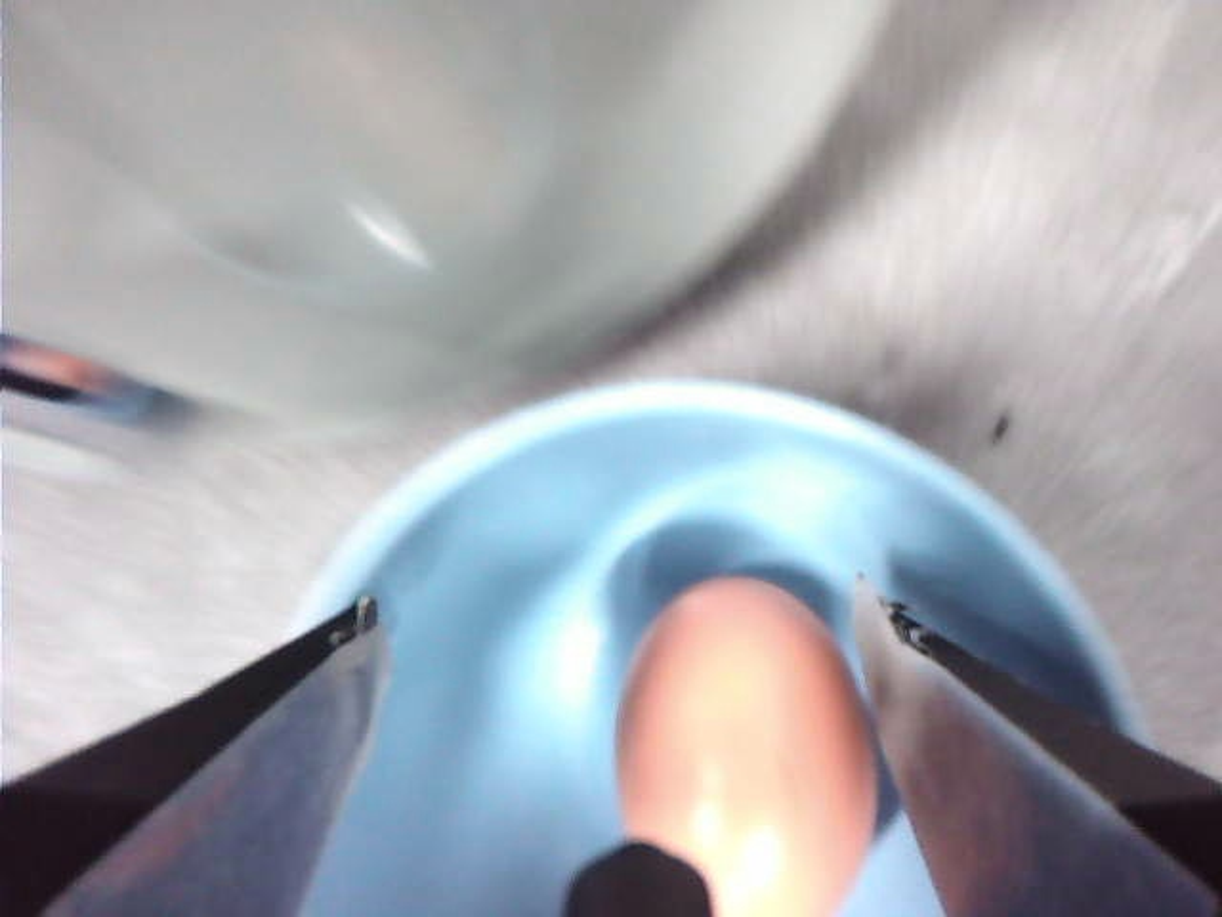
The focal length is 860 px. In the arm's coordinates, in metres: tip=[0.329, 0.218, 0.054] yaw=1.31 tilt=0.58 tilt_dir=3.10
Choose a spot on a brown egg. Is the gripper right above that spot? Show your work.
Brown egg: at (751, 734)
Going straight down, the gripper lands at: (640, 623)
Error right in the picture ~ 0.019 m
Error up in the picture ~ -0.017 m
Picture right, in the arm's axes = (cos(yaw), sin(yaw)) = (cos(1.31), sin(1.31)) = (0.258, 0.966)
Picture up, in the arm's axes = (-sin(yaw), cos(yaw)) = (-0.966, 0.258)
Move = error right * picture right + error up * picture up = 0.019 * (0.258, 0.966) + (-0.017) * (-0.966, 0.258) = (0.021, 0.014) m
Goal = tip + move = (0.329, 0.218) + (0.021, 0.014) = (0.350, 0.232) m
Length of the move = sqrt(0.021**2 + 0.014**2) = 0.025 m
Lined up (within 0.02 m)? 0.025 >= 0.02, so no
